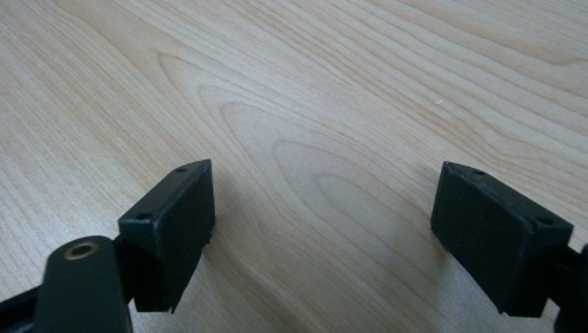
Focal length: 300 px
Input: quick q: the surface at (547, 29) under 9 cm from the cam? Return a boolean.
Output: False
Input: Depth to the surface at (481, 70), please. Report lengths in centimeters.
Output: 14.0 cm.
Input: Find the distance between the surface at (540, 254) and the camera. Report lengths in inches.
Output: 2.4 in.
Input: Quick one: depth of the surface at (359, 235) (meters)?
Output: 0.104 m.
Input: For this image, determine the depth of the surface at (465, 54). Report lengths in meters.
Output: 0.144 m.
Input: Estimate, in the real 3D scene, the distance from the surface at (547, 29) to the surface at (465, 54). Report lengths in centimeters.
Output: 4.9 cm.
